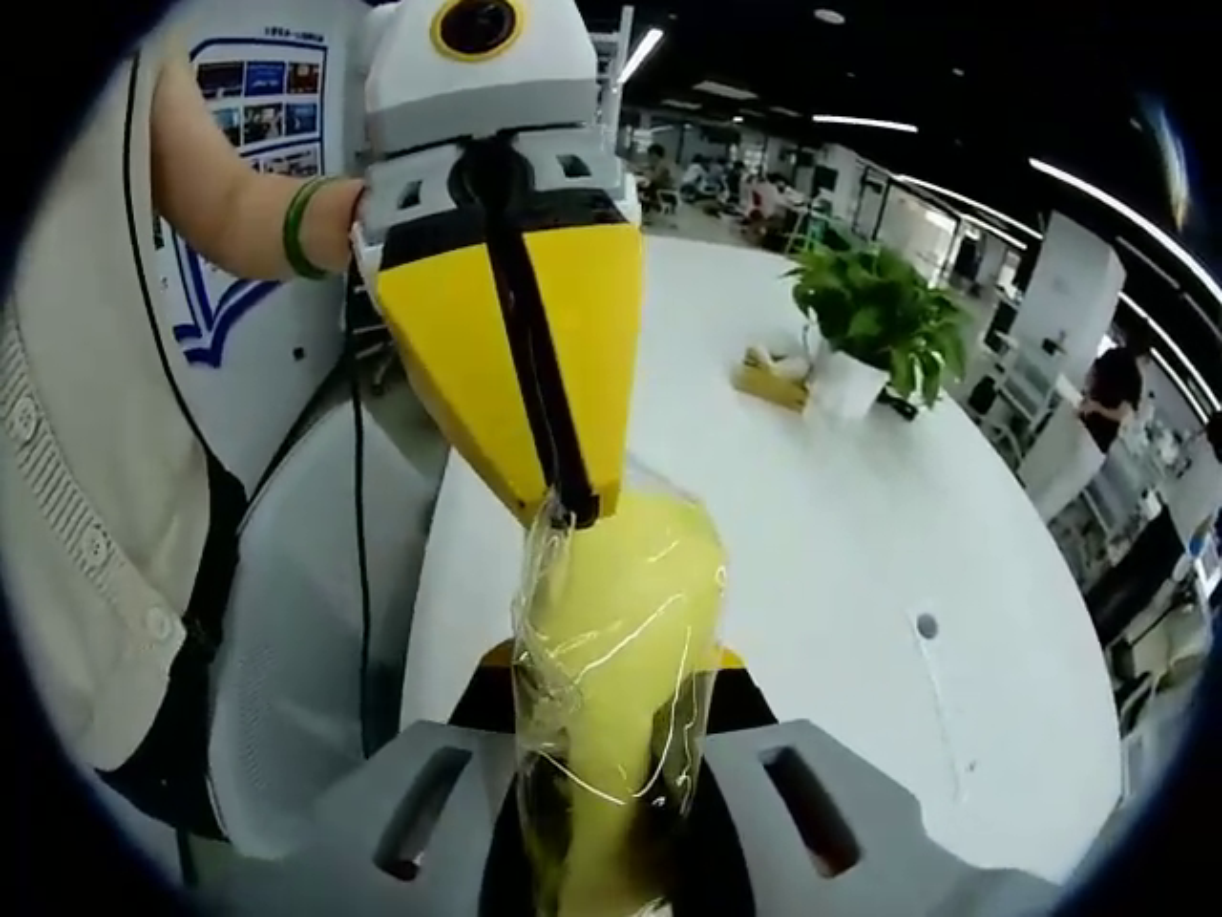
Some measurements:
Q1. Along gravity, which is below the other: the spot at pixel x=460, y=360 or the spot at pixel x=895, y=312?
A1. spot at pixel x=895, y=312

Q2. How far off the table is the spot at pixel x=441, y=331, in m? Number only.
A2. 0.348

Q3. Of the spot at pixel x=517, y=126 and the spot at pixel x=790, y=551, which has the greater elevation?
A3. spot at pixel x=517, y=126

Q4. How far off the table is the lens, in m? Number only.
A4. 0.375

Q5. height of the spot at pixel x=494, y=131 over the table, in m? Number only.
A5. 0.382

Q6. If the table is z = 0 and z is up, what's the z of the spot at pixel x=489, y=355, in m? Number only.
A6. 0.346

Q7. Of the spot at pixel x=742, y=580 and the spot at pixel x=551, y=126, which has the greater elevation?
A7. spot at pixel x=551, y=126

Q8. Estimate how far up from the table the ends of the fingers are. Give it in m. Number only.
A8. 0.249

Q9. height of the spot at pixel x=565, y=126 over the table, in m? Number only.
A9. 0.383

